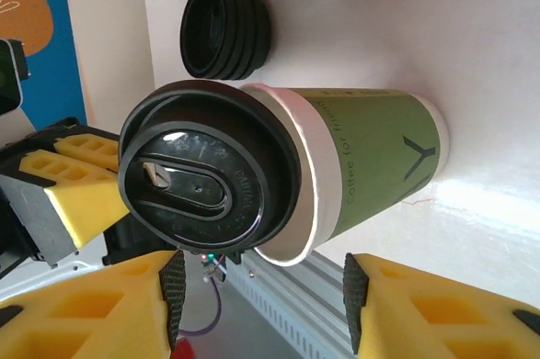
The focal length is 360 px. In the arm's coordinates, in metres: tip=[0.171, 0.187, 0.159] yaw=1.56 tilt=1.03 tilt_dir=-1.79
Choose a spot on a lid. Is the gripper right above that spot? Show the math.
Lid: pixel (207, 176)
Going straight down, the gripper lands at: (535, 164)
Error right in the image: about -0.063 m
Error up in the image: about 0.001 m
Image right, in the arm's axes = (cos(yaw), sin(yaw)) = (cos(1.56), sin(1.56)) = (0.011, 1.000)
Image up, in the arm's axes = (-sin(yaw), cos(yaw)) = (-1.000, 0.011)
Move = error right * image right + error up * image up = -0.063 * (0.011, 1.000) + 0.001 * (-1.000, 0.011) = (-0.002, -0.063) m
Target = tip + move = (0.171, 0.187) + (-0.002, -0.063) = (0.169, 0.124) m
Distance to move = sqrt((-0.002)^2 + (-0.063)^2) = 0.063 m
Lined up (within 0.02 m)? 0.063 >= 0.02, so no
